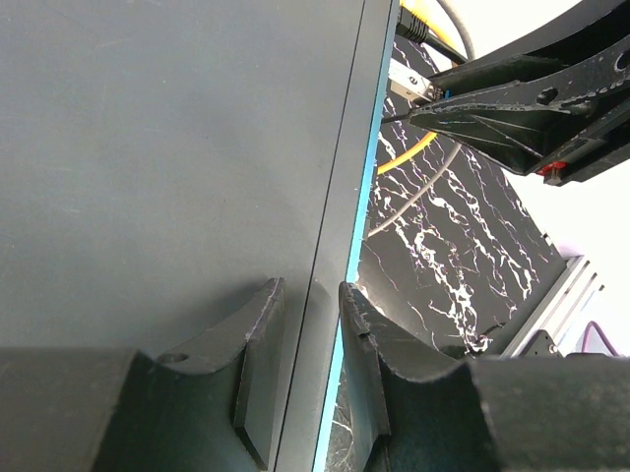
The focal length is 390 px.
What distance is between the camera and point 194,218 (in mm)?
147

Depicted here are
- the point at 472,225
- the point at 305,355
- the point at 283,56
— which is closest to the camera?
the point at 305,355

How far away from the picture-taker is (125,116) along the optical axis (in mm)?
143

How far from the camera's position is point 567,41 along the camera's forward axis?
0.180 m

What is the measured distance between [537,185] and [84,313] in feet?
2.652

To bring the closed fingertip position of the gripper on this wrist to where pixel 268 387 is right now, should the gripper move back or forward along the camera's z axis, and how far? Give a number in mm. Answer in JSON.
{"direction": "back", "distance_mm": 51}

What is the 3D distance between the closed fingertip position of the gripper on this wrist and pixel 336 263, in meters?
0.024

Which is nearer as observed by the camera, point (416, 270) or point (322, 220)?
point (322, 220)

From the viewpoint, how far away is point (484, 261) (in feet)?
2.128

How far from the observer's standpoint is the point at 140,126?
145mm

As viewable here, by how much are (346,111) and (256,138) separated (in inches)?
1.91

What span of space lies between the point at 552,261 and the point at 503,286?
0.161 metres

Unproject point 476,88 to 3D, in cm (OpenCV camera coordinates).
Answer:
(9.3, -8.8, 22.1)

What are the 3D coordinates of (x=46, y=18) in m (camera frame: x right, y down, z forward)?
(-0.098, -0.081, 0.139)

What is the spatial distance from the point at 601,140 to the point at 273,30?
167mm

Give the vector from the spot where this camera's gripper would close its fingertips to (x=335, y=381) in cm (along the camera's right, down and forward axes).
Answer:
(1.0, 3.9, 0.9)

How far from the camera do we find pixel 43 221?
0.127 meters

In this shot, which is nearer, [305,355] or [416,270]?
[305,355]

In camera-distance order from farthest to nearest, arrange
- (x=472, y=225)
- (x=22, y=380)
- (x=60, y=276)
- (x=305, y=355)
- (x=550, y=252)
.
(x=550, y=252), (x=472, y=225), (x=305, y=355), (x=60, y=276), (x=22, y=380)

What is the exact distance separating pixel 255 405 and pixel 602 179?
790 millimetres

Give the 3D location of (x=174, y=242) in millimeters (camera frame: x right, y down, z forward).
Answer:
(-53, 1, 143)

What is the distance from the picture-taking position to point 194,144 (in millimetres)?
152

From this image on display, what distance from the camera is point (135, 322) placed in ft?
0.435

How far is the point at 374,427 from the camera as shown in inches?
2.48

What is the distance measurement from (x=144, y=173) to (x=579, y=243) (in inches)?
33.73

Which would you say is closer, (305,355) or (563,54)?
(305,355)

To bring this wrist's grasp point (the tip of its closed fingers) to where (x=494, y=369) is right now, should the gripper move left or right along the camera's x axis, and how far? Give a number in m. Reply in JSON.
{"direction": "right", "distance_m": 0.017}
